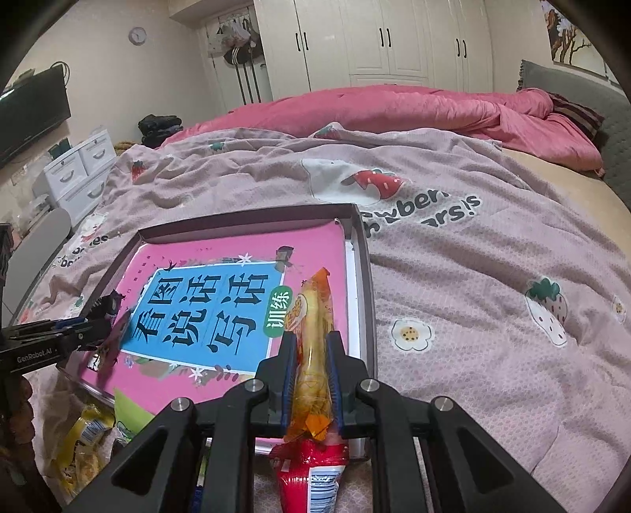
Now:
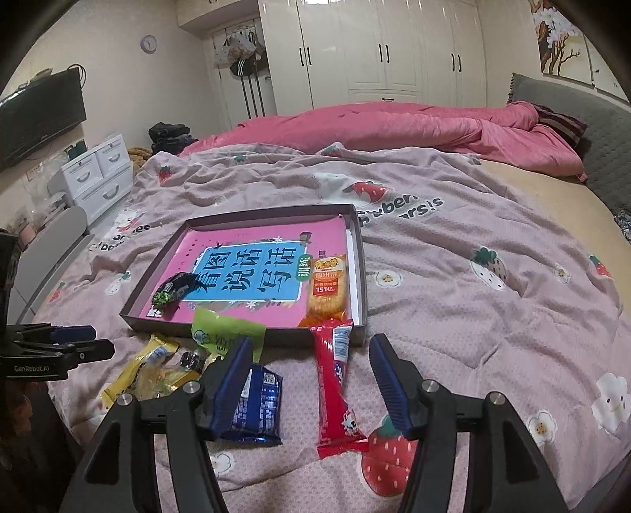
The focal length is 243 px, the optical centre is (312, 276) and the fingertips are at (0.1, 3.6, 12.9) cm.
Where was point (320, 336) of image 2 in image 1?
[287, 483]
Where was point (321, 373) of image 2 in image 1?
out of view
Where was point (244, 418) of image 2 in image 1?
out of view
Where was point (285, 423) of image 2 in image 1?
out of view
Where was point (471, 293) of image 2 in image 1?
[533, 359]
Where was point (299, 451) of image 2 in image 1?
out of view
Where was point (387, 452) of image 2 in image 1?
out of view
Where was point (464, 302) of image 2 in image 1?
[524, 378]
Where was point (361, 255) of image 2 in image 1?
[368, 288]
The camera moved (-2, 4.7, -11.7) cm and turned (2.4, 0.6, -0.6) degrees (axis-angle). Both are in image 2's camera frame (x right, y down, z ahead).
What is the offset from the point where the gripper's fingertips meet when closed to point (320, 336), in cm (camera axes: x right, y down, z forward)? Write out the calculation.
In image 1: (287, 483)
Lens distortion: too large to triangulate
Estimated depth ~ 19.2 cm
Right of the camera ~ 0.7 cm
Down from the camera ~ 4.9 cm
From the fingertips = (right, down, depth) - fingertips = (0.7, 4.9, 19.2) - (0.1, 3.6, 12.9) = (0.6, 1.3, 6.3) cm
Between the fingers? no
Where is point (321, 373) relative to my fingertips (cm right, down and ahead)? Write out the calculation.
In image 1: out of view, so can't triangulate
Estimated depth ~ 17.4 cm
Right of the camera ~ 0.7 cm
Down from the camera ~ 7.4 cm
From the fingertips = (right, down, depth) - fingertips = (0.7, 7.4, 17.4) - (0.1, 3.6, 12.9) = (0.6, 3.8, 4.5) cm
Between the fingers? no
